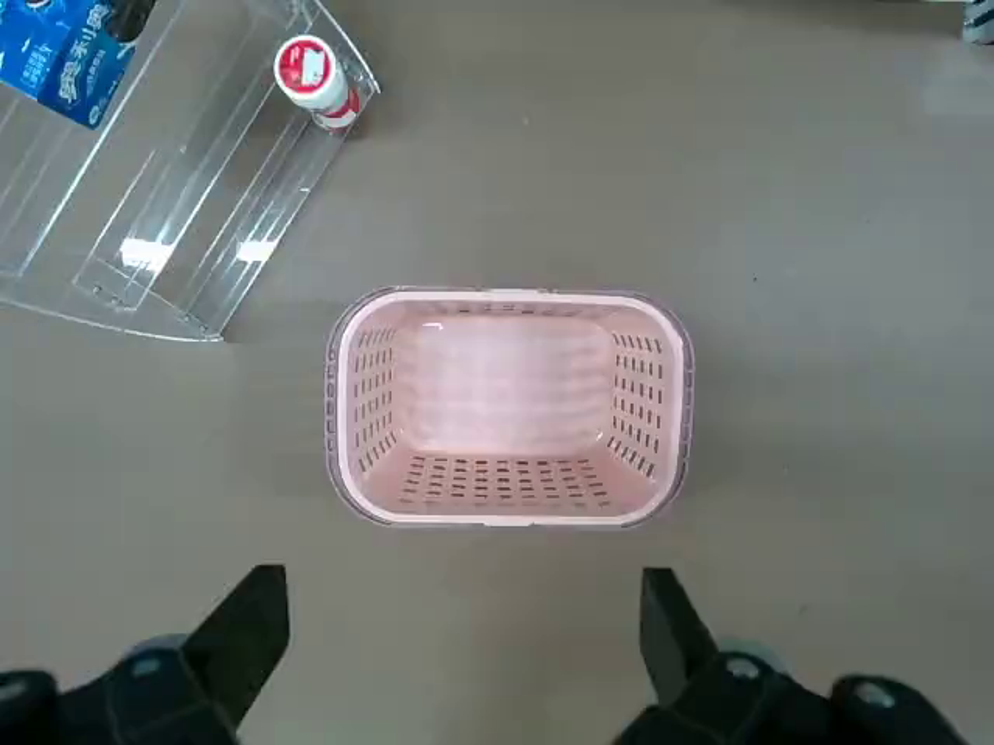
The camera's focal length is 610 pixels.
<question>Should you shift left or right to be lined up with the blue carton at pixel [67, 59]?</question>
<answer>Left</answer>
<question>in my own camera frame should I move up or down so I'm pointing straight at the blue carton at pixel [67, 59]</question>
<answer>Up</answer>
<question>How deep is the blue carton at pixel [67, 59] relative to the fingertips, in the gripper's pointing direction, in inches?</question>
<answer>9.9 in</answer>
